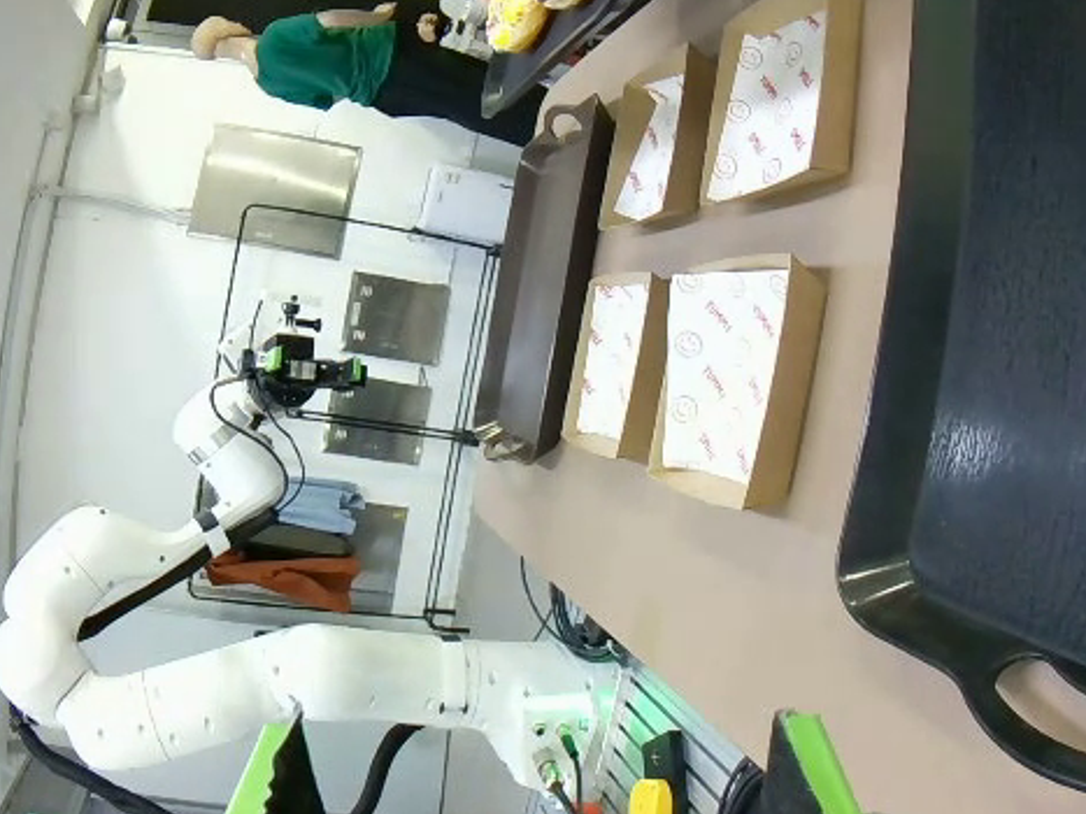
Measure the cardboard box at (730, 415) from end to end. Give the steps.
Physical size ≈ 15.1 cm
Opposite edges: (718, 503), (753, 257)
Apparent size = √((753 - 718)² + (503 - 257)²) = 248 px
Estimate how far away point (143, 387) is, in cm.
403.4
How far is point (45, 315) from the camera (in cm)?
386.9
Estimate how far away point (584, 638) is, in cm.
101.1
